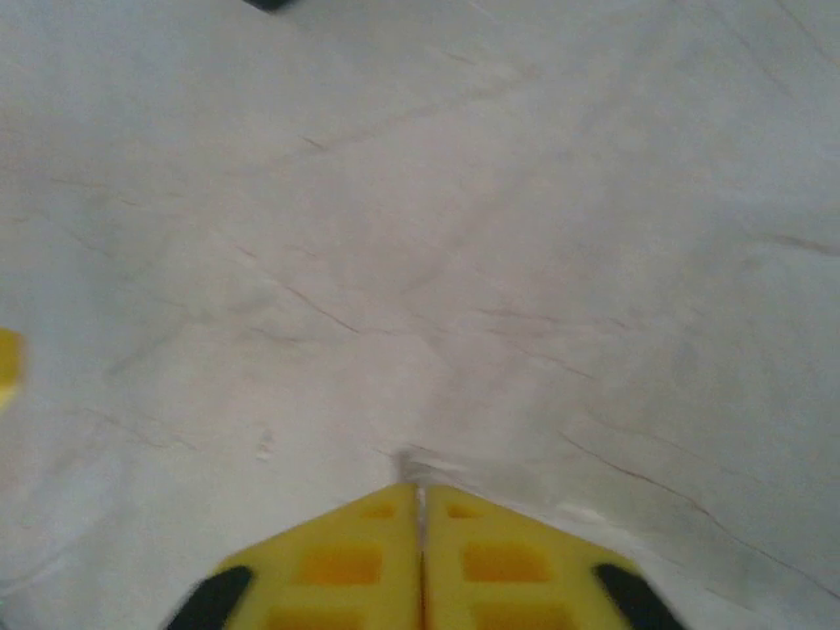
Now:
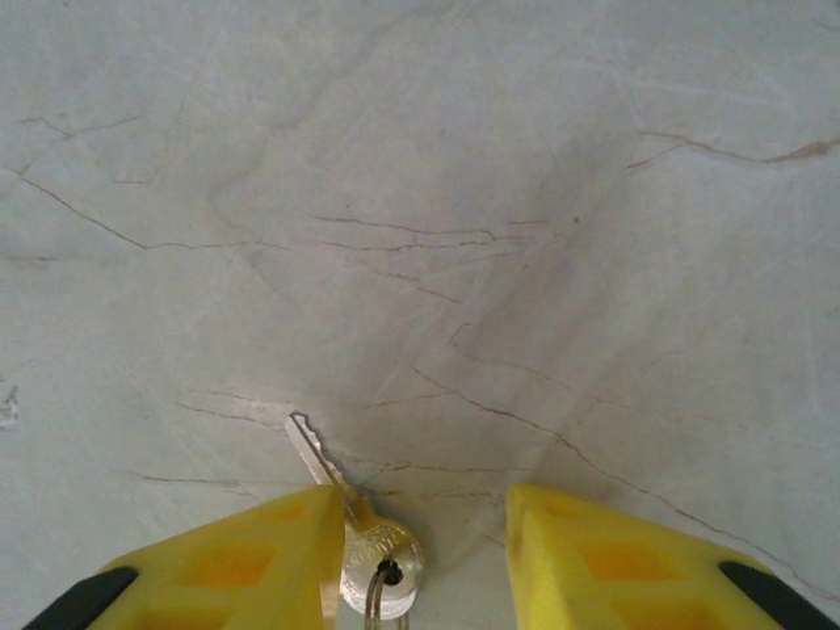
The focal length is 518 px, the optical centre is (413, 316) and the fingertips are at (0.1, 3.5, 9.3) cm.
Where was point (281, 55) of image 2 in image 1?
[455, 195]
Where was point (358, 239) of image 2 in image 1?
[512, 327]
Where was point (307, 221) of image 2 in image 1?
[473, 313]
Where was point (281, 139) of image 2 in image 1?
[455, 254]
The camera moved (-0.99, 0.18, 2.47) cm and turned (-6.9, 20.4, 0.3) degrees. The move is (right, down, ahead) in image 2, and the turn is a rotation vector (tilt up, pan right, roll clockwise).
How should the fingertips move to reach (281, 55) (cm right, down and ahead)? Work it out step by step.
Same point in image 1: (455, 195)
Lens distortion: small
Corrected for the turn = (455, 195) rotated by (6.9, -20.4, -0.3) degrees = (264, 121)
Disparity in y = 121 - 55 = 66 px
Pixels from centre = 121 - 316 = -195 px
Depth = (focal length × move down - pixels from centre × move ahead) / disparity = (518 × 0.18 - (-195) × 2.47) / 66 = (93.24 - (-481.65)) / 66 = 574.89 / 66 = 8.7 cm
Right of the camera = (x - centre x) × depth / focal length = (281 - 413) × 8.7 / 518 = -2.2 cm
Down from the camera = (y - centre y) × depth / focal length = (55 - 316) × 8.7 / 518 = -4.4 cm
From the fingertips = (right, down, depth) - fingertips = (-2.2, -4.4, 8.7) - (0.1, 3.5, 9.3) = (-2.3, -7.9, -0.6) cm
Between the fingers? no
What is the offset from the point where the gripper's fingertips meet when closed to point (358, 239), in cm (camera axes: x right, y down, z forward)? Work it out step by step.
Same point in image 1: (512, 327)
Lens distortion: small
Corrected for the turn = (512, 327) rotated by (6.9, -20.4, -0.3) degrees = (325, 264)
Disparity in x = 325 - 358 = -33 px
Pixels from centre = 325 - 413 = -88 px
Depth = (focal length × move right - pixels from centre × move ahead) / disparity = (518 × (-0.99) - (-88) × 2.47) / (-33) = (-512.82 - (-217.36)) / (-33) = -295.46 / (-33) = 9.0 cm
Right of the camera = (x - centre x) × depth / focal length = (358 - 413) × 9.0 / 518 = -1.0 cm
Down from the camera = (y - centre y) × depth / focal length = (239 - 316) × 9.0 / 518 = -1.3 cm
From the fingertips = (right, down, depth) - fingertips = (-1.0, -1.3, 9.0) - (0.1, 3.5, 9.3) = (-1.1, -4.8, -0.3) cm
Between the fingers? no
